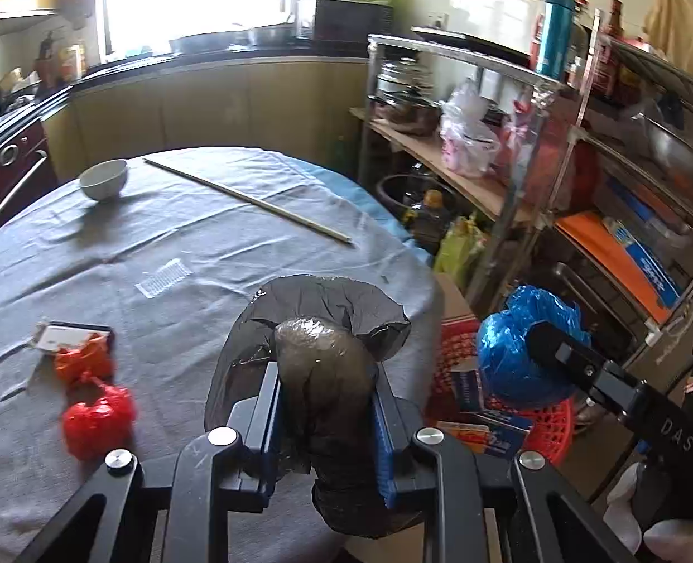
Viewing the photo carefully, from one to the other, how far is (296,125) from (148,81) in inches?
29.62

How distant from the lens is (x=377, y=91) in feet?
3.247

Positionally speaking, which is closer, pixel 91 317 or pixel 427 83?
pixel 91 317

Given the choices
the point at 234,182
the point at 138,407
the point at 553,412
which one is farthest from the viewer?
the point at 234,182

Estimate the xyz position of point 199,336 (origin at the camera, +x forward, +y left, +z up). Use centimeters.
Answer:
(34.5, 15.9, -6.0)

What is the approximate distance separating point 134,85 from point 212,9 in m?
0.832

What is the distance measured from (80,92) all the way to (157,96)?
0.401 meters

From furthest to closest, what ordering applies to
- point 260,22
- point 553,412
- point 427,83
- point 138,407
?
point 260,22 > point 427,83 > point 553,412 > point 138,407

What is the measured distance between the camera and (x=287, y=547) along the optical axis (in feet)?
0.670

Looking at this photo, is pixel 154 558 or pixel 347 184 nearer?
pixel 154 558

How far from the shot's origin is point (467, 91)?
2.291ft

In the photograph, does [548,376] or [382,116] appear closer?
[548,376]

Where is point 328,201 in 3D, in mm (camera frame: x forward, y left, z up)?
(566, 29, 135)

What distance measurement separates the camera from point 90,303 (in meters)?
0.354

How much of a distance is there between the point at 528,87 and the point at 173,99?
145.5cm

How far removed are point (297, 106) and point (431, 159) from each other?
3.109 ft

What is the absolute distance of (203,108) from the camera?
133.1 cm

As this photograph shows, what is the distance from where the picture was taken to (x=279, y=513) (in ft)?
0.740

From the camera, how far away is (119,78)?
108.5 cm

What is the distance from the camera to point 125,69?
1.076m

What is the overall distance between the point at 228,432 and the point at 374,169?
1269 mm

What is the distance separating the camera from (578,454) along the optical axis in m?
0.676

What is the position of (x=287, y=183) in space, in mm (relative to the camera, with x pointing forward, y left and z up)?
(610, 108, 182)
